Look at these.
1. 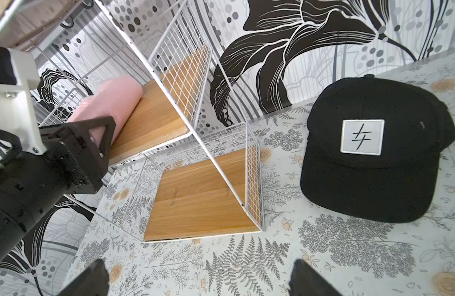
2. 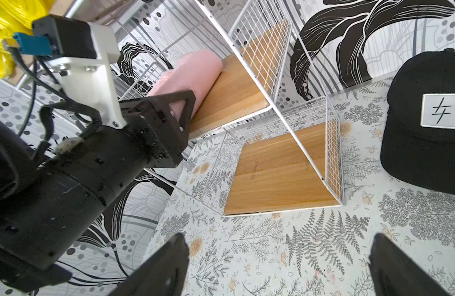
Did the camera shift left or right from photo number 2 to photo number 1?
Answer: right
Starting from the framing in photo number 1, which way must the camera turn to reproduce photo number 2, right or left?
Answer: left
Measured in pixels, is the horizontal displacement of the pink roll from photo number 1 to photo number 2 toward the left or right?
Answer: right
